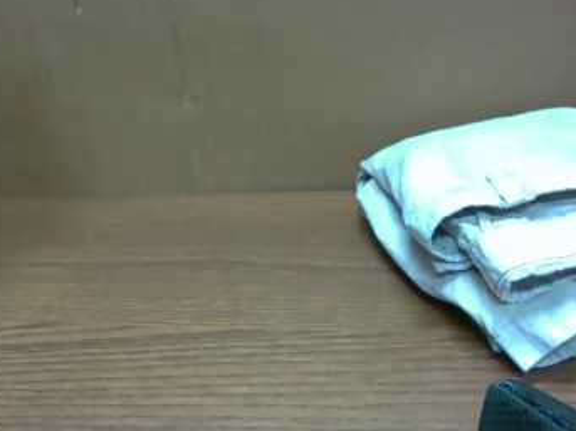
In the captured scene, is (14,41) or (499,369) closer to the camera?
(499,369)

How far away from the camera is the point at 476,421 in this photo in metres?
0.333

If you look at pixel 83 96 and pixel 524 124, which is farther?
pixel 83 96

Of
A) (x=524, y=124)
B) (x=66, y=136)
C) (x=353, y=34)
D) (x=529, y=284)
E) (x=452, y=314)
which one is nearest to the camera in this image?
(x=529, y=284)

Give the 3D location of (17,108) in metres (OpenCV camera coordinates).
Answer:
(-0.312, -0.124, 0.595)

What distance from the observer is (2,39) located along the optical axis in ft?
1.824

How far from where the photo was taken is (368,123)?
59.9 centimetres

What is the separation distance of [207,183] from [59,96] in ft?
0.640

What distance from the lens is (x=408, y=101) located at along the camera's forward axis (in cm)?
58.7

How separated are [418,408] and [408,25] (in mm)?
370

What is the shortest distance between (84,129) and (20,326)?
0.885 ft

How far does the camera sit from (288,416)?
33.6 cm

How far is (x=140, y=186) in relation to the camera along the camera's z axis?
0.643m

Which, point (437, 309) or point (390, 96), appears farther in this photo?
point (390, 96)

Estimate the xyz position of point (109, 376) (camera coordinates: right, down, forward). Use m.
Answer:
(-0.123, 0.112, 0.367)

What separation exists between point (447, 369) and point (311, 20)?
35.2 centimetres

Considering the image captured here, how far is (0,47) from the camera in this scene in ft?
1.838

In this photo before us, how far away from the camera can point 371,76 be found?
22.60 inches

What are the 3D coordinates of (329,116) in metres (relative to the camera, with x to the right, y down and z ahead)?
(0.044, -0.107, 0.596)

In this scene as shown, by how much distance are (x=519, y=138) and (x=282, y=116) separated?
0.236m

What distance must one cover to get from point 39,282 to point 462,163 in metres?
0.377

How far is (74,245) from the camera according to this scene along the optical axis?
0.536 m

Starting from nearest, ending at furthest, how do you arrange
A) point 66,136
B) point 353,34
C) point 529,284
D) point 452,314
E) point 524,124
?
point 529,284 < point 452,314 < point 524,124 < point 353,34 < point 66,136
